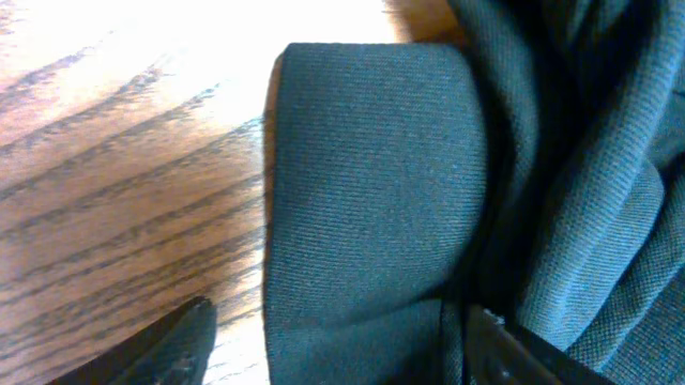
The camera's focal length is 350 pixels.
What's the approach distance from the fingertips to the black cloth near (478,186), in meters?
The black cloth near (478,186) is 0.009 meters ahead.
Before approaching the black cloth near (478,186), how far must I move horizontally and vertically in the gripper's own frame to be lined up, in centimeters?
The gripper should go 3.5 centimeters to the right and 3.5 centimeters up.
